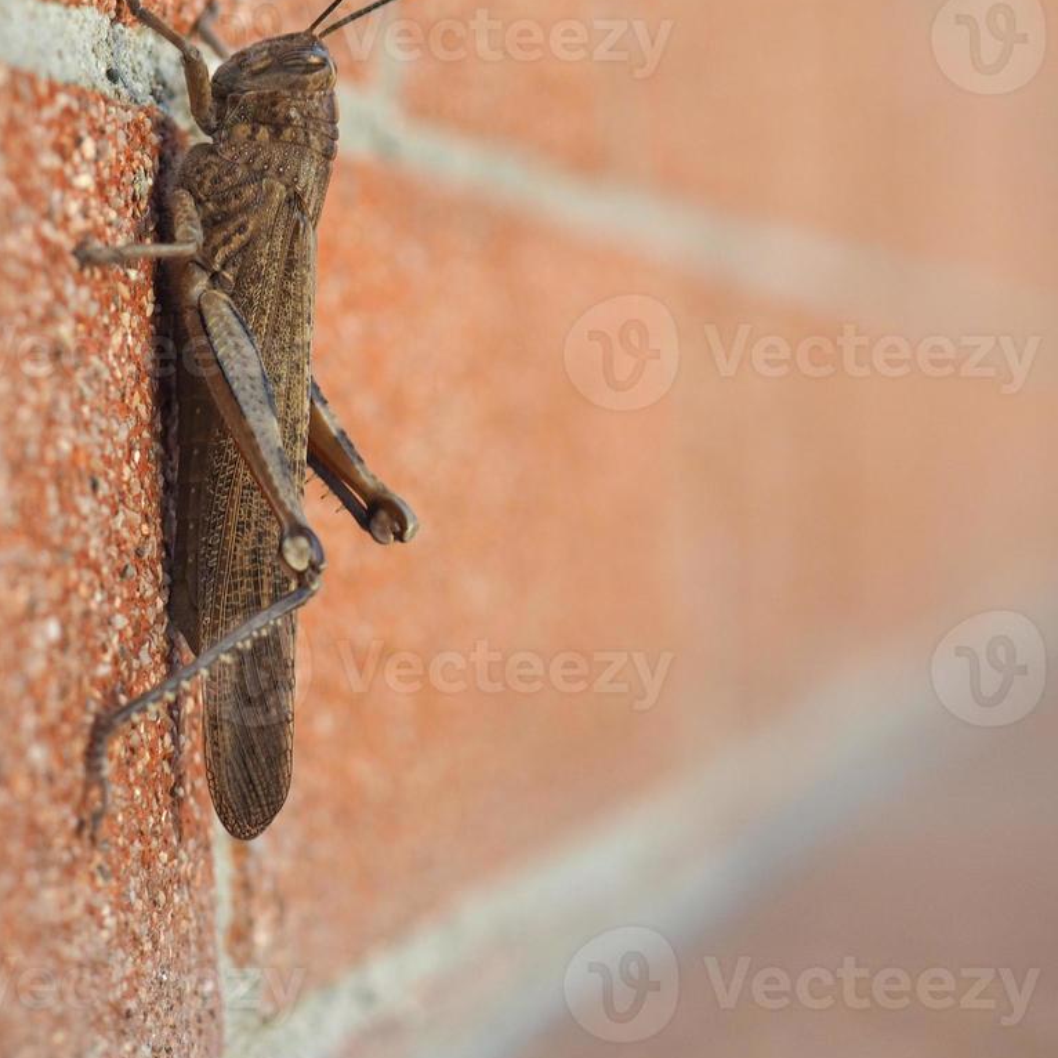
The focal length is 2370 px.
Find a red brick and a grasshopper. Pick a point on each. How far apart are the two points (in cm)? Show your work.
Red brick: at (463, 583), depth ≈ 21.6 cm
Grasshopper: at (247, 390), depth ≈ 16.0 cm
Offset in the image plane ≈ 2.6 cm
Depth offset = 21.6 − 16.0 = 5.6 cm
Total distance = √(offset in the image plane² + depth offset²) = √(2.6² + 5.6²) = 6.2 cm
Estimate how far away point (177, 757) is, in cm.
16.3
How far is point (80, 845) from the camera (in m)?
0.15
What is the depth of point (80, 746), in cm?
15.0
